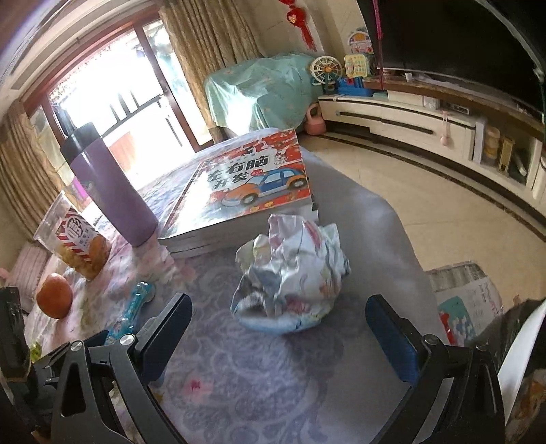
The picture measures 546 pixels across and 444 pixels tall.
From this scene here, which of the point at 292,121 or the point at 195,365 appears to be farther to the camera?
the point at 292,121

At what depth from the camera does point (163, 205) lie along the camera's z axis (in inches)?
11.65

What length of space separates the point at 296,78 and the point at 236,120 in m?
0.567

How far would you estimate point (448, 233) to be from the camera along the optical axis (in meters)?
0.569

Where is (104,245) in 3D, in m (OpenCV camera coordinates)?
(-0.288, 0.017, 0.262)

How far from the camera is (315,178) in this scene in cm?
20.7

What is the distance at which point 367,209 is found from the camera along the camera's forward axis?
154 millimetres

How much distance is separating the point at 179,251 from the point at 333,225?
14.1cm

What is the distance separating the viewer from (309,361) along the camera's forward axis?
0.312 feet

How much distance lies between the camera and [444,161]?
0.761 m

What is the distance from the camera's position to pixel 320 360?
9.3cm

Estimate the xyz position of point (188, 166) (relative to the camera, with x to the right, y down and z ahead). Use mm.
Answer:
(-178, -137, 378)

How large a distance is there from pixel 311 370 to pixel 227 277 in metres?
0.092

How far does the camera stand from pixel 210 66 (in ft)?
4.735

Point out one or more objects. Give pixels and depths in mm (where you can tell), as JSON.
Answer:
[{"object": "white-rimmed trash bin", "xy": [522, 358]}, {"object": "car", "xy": [252, 188], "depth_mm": 185}]

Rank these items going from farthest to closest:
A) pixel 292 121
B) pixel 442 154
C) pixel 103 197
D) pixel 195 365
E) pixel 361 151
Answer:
pixel 292 121 > pixel 361 151 > pixel 442 154 > pixel 103 197 > pixel 195 365

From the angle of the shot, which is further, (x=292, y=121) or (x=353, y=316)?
(x=292, y=121)
